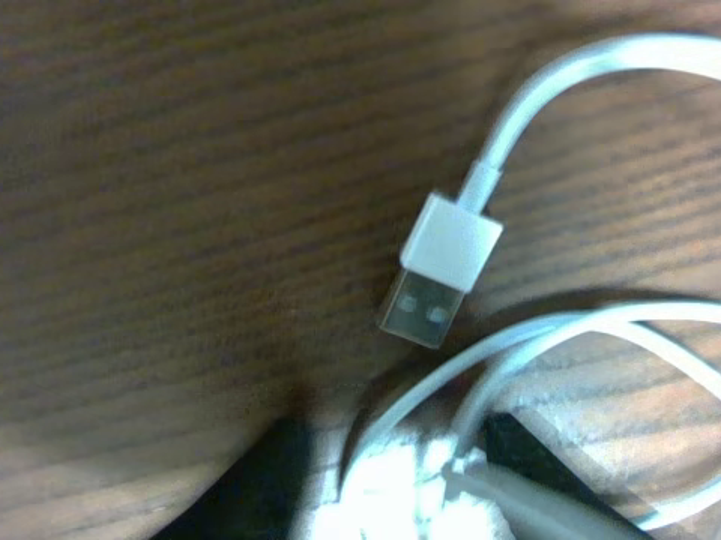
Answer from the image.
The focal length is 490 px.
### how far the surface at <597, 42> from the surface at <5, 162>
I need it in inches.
3.9

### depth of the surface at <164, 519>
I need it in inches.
3.9

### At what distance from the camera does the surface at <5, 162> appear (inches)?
3.2

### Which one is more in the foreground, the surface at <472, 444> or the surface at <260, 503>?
surface at <260, 503>

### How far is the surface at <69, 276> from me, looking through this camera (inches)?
3.4

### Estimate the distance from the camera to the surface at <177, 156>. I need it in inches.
3.2

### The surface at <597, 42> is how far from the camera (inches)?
3.2

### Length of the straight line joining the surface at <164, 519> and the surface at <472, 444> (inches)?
2.5

